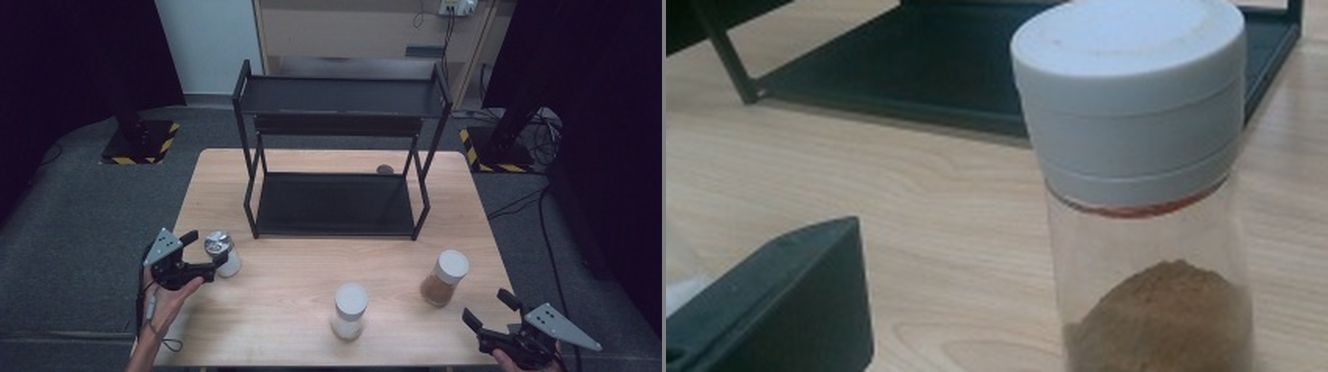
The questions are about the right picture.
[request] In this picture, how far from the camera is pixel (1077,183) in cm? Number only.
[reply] 17.2
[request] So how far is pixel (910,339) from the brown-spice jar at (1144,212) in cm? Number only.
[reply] 17.5
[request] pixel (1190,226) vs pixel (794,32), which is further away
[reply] pixel (794,32)
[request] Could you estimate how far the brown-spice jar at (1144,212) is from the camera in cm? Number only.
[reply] 17.2
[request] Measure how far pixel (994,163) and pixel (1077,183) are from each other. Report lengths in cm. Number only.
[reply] 25.6
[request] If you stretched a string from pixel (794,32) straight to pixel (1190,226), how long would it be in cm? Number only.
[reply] 71.6
